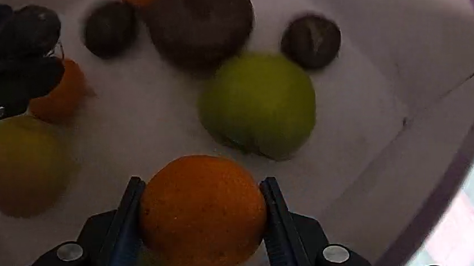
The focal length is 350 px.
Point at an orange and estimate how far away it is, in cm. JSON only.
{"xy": [201, 205], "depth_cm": 9.5}
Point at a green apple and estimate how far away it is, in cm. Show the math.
Position in the image: (257, 104)
Edge pixels: (211, 79), (313, 127)
Size in the image = √((313 − 211)² + (127 − 79)²) = 113 px
Physical size ≈ 5.9 cm
Distance from the camera = focal length × physical size ÷ size in the image = 350 × 5.9 ÷ 113 = 18.3 cm
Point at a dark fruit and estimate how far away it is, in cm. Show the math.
Position in the image: (311, 40)
Edge pixels: (286, 29), (337, 54)
Size in the image = √((337 − 286)² + (54 − 29)²) = 57 px
Physical size ≈ 3.7 cm
Distance from the camera = focal length × physical size ÷ size in the image = 350 × 3.7 ÷ 57 = 22.7 cm
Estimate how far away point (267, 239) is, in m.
0.101
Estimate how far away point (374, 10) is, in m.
0.202
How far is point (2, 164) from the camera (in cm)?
16.6
